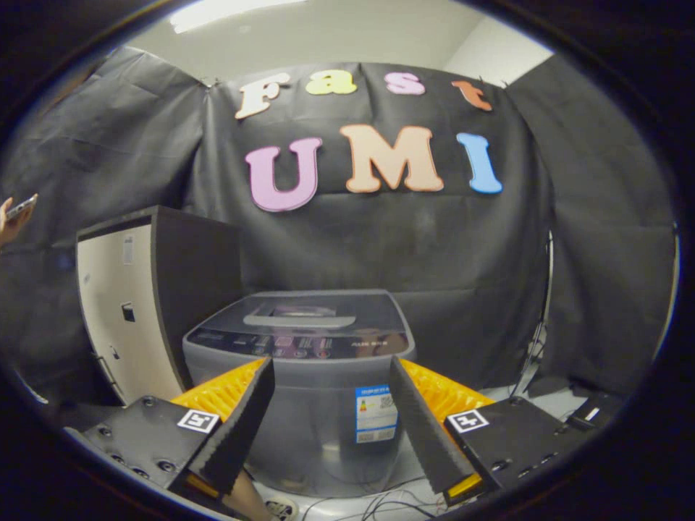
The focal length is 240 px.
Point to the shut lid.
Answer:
(301, 313)

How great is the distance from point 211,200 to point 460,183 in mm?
930

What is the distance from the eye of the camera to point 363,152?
2.413 ft

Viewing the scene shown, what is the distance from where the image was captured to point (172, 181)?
68.0cm

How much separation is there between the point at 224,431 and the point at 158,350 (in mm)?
334

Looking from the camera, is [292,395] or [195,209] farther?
[195,209]

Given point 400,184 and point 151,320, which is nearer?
point 151,320

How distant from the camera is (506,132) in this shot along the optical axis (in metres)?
0.702

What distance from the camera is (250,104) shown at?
779 millimetres

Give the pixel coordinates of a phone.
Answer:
(22, 207)

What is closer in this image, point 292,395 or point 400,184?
point 292,395

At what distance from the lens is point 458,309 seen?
0.742 m

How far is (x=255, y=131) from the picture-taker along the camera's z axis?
0.773 meters

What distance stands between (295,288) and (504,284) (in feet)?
2.461

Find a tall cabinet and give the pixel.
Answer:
(129, 318)

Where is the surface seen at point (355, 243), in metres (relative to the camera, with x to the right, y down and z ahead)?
(0.027, -0.063, 0.756)

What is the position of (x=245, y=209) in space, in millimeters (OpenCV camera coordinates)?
(-369, -216, 788)

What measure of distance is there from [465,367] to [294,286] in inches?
28.90

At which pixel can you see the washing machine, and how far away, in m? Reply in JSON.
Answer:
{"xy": [301, 376], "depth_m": 0.265}

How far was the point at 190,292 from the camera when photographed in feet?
1.172

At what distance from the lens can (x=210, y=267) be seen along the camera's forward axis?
44.1 cm
